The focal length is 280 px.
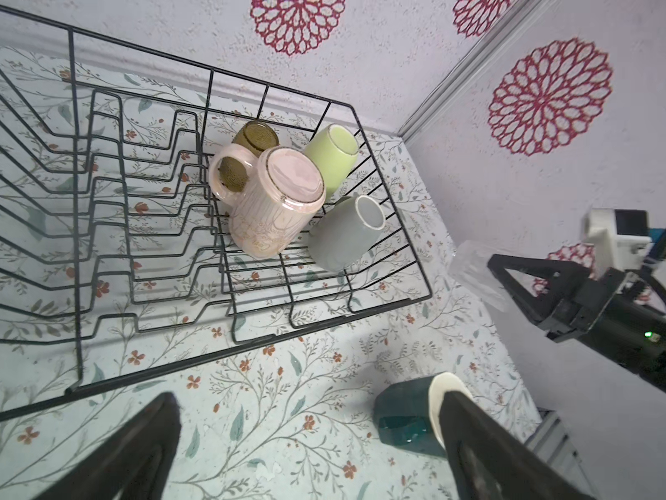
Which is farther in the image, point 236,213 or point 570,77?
point 570,77

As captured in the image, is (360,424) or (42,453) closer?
(42,453)

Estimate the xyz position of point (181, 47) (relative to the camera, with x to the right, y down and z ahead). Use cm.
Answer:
(-25.5, -31.8, 44.9)

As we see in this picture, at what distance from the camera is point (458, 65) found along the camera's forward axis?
2.349 ft

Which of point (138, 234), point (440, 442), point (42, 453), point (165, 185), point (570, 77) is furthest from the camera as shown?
point (570, 77)

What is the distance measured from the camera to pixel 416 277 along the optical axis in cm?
58.5

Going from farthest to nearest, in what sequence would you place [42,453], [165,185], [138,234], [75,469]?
1. [165,185]
2. [138,234]
3. [42,453]
4. [75,469]

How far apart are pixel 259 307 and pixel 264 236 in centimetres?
10.0

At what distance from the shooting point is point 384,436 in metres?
0.358

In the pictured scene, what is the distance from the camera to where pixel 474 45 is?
67.7 centimetres

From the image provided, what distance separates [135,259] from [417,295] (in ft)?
1.552

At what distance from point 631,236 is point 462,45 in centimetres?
56.0

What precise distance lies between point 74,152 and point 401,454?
56.4 centimetres

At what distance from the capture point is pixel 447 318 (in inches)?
22.94

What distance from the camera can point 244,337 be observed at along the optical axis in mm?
343

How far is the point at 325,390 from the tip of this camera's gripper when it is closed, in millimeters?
307

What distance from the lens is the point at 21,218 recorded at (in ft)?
0.875

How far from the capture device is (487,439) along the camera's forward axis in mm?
63

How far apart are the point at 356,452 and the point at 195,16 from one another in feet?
2.093

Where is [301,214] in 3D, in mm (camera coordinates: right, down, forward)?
(-36, -36, 299)

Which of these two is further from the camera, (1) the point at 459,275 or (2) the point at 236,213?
(1) the point at 459,275

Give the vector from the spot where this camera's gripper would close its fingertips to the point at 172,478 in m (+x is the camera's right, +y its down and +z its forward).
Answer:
(-0.143, 0.152, 0.160)

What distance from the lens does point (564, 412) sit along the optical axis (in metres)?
0.634

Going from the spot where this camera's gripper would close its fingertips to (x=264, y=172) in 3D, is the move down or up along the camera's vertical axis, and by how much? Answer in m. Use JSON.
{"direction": "up", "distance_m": 0.125}

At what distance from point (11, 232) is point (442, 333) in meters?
0.632

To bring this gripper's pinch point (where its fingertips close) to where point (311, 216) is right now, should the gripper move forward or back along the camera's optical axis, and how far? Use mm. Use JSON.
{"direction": "forward", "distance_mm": 220}

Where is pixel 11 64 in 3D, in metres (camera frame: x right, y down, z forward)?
(-0.408, -0.221, 0.322)
